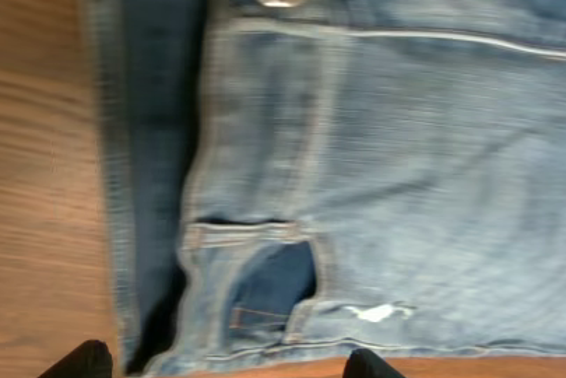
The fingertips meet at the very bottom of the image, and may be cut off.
Could you estimate how far the denim @ [417, 209] is from the fingertips of the gripper? Use a full sentence. -> From the fingertips, the distance to the denim @ [417, 209] comes to 0.165 m.
